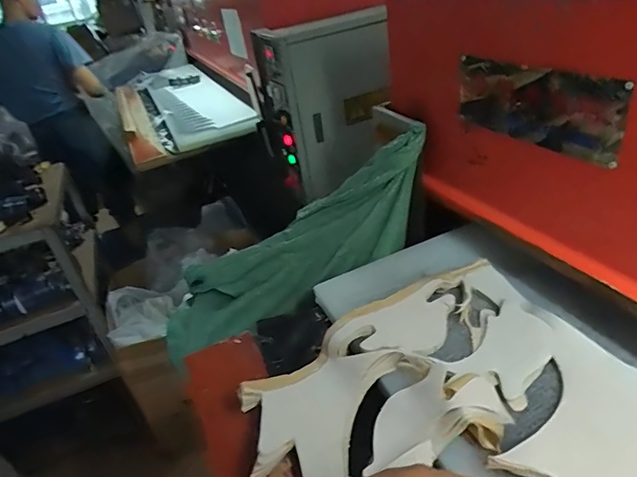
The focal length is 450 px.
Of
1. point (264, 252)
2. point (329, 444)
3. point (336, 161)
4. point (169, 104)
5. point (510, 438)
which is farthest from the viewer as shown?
point (169, 104)

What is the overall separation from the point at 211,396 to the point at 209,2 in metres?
1.765

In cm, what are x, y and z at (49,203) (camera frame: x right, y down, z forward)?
(-77.8, -10.3, 130.4)

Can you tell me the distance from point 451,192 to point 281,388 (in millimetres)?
457

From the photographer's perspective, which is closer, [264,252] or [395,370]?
[395,370]

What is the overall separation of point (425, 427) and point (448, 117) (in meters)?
0.501

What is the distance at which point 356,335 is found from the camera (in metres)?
0.658

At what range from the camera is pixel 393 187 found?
0.845 metres

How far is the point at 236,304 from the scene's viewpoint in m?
0.943

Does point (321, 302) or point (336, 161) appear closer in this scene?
point (321, 302)

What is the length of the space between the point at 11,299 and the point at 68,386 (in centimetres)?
34.1

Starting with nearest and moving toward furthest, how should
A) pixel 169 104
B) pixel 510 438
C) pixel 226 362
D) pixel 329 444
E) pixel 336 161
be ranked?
pixel 510 438
pixel 329 444
pixel 226 362
pixel 336 161
pixel 169 104

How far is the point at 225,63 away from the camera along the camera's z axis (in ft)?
7.612

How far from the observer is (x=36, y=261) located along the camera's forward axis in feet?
4.832

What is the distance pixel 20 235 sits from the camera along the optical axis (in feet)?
3.759

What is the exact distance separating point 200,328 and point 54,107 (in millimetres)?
1278

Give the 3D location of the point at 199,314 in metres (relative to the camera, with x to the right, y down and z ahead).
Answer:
(-0.254, 0.162, 0.959)

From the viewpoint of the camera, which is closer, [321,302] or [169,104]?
[321,302]

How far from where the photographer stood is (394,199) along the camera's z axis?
0.851m

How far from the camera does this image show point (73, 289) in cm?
133.6

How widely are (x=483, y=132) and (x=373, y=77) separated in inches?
23.38

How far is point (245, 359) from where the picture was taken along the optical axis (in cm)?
68.5

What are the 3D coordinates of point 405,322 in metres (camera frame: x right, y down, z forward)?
(0.132, 0.128, 0.681)
